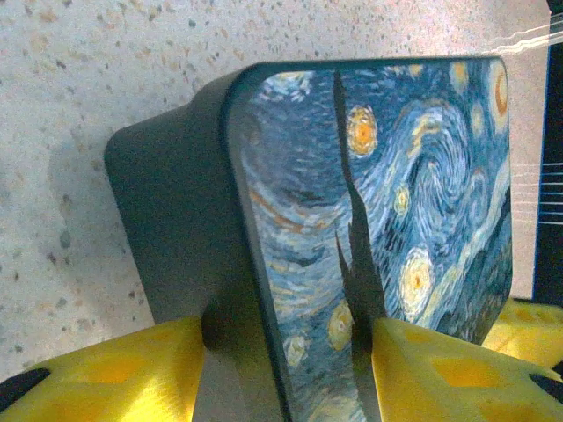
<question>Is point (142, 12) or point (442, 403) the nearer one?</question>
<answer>point (442, 403)</answer>
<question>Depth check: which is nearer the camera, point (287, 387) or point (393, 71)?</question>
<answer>point (287, 387)</answer>
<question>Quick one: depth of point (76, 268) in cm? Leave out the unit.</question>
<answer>10.8</answer>
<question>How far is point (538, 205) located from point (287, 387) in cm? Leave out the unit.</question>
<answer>75.6</answer>
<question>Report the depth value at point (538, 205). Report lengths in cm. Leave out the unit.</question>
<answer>64.4</answer>
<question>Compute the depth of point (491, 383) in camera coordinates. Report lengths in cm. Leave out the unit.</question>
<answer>6.3</answer>
